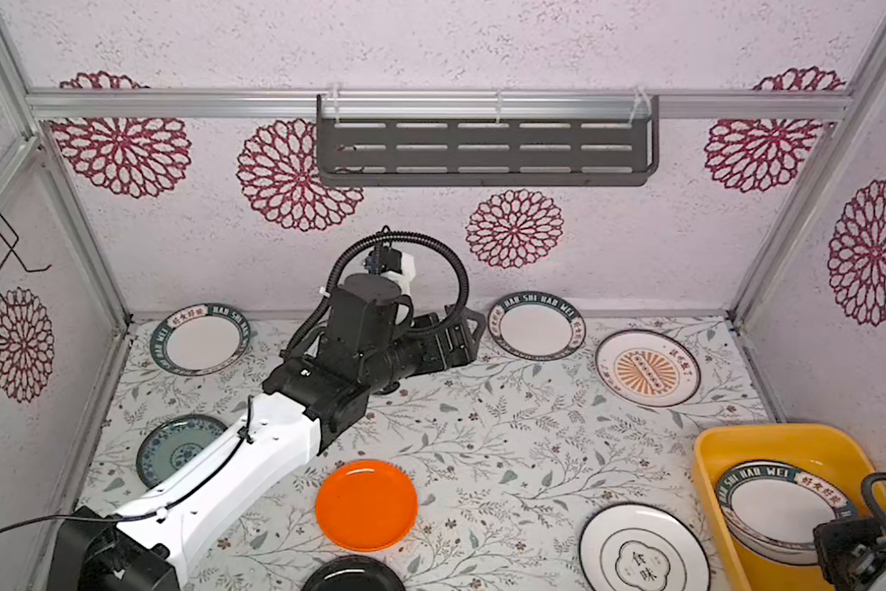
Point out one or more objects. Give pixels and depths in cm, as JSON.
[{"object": "orange plastic plate", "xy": [364, 505], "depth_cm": 98.9}, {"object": "green rim plate", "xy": [190, 340], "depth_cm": 120.6}]
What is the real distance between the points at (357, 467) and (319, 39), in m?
0.62
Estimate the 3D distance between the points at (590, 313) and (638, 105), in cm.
41.1
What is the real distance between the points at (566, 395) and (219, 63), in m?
0.75
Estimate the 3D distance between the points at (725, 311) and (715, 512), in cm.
52.7
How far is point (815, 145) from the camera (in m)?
1.03
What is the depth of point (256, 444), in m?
0.54
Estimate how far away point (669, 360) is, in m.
1.17
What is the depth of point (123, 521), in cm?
47.2
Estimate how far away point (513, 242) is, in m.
1.19
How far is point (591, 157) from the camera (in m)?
0.95
